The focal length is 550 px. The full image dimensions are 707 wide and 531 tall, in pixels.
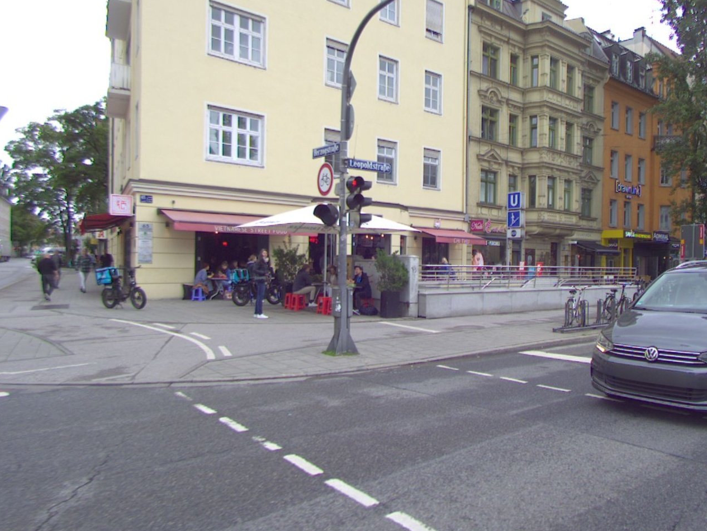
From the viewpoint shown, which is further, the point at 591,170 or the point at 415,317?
the point at 591,170

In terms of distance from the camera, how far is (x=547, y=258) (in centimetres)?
3174

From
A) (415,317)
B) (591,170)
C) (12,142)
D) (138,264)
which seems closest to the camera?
(415,317)

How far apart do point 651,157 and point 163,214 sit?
36.1 m

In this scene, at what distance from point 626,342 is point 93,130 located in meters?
49.3

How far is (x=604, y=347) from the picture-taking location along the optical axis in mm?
6051

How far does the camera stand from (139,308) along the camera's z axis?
53.8 ft

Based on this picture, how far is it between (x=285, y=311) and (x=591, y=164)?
27.2 metres

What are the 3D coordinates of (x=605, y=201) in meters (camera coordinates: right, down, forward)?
(17.18, -4.22, 36.40)

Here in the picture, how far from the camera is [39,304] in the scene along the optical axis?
17988 mm

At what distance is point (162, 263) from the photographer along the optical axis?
19666 mm

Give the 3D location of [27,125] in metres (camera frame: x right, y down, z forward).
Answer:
(-35.98, -14.91, 65.07)

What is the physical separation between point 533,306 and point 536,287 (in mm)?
607

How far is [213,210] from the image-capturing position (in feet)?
67.5

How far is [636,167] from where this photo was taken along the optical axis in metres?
38.9

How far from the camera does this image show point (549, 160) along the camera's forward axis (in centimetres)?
3053

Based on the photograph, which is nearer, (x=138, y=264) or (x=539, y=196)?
(x=138, y=264)

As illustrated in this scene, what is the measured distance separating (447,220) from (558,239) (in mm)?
9644

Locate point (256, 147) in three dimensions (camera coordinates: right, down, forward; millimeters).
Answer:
(-3681, -4357, 21829)

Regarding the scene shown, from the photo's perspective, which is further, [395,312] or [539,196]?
[539,196]

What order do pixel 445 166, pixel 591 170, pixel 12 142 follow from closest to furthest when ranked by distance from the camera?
pixel 445 166, pixel 591 170, pixel 12 142

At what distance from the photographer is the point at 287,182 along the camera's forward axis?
22433 millimetres

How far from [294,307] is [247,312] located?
165 centimetres
